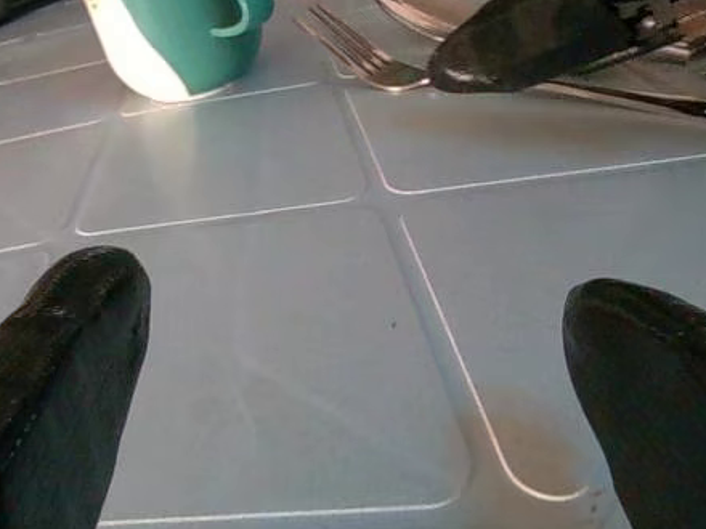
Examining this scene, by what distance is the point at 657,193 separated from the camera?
0.585 feet

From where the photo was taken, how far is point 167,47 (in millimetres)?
274

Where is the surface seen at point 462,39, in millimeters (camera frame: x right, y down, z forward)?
(36, -75, 217)

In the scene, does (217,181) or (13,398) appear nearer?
(13,398)

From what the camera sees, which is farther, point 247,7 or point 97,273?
point 247,7

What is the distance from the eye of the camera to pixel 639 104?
0.709 ft

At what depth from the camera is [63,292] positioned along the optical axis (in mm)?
80

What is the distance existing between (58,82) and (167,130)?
0.137 meters

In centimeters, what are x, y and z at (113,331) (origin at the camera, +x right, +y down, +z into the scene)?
(-3.2, 0.9, 8.3)

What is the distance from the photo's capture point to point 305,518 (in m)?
0.117

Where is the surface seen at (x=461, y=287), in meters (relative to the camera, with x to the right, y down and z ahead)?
(0.026, 0.006, 0.161)

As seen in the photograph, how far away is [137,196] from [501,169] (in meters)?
0.128

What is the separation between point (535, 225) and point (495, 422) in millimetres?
67

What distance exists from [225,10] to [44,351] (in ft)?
0.768

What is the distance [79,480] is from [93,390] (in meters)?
0.010

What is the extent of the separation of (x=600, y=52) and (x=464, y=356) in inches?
4.14

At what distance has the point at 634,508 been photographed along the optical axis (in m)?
0.085

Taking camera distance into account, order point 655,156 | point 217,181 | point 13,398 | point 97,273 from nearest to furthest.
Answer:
point 13,398 < point 97,273 < point 655,156 < point 217,181

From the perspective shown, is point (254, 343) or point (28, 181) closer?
point (254, 343)

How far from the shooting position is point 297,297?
6.65 inches

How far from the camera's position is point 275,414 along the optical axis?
13.8cm

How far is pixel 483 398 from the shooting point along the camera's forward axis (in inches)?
5.22

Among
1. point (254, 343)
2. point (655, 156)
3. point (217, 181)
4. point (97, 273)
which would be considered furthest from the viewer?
point (217, 181)
